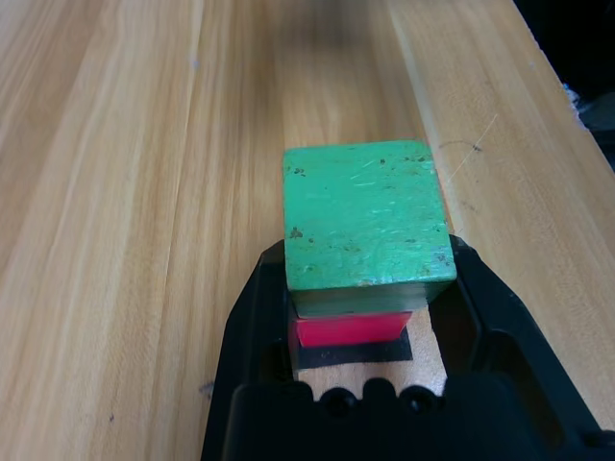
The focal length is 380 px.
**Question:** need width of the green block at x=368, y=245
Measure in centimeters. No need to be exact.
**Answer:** 4 centimeters

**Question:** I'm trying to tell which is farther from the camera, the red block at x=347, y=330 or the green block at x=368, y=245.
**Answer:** the red block

